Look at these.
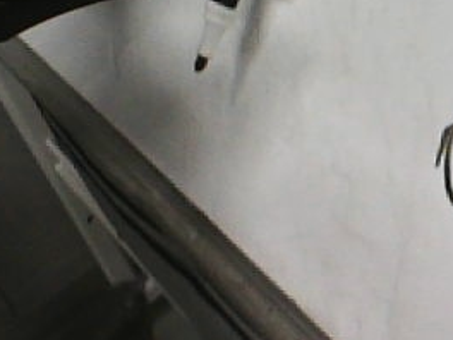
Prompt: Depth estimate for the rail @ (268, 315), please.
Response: 343 mm

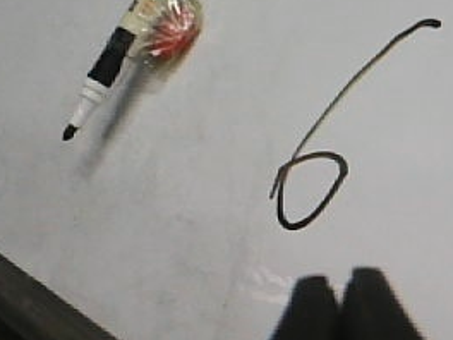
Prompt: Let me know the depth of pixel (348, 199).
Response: 319 mm

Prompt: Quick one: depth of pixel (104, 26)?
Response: 464 mm

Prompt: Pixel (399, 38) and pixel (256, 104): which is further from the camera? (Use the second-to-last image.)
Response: Pixel (256, 104)

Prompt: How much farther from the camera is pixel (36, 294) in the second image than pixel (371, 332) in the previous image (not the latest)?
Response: 114 mm

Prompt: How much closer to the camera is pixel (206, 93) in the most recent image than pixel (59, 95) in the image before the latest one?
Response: 91 mm

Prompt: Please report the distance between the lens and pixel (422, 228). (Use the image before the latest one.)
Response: 283 mm

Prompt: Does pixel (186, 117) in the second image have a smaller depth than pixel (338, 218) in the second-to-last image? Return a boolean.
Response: False

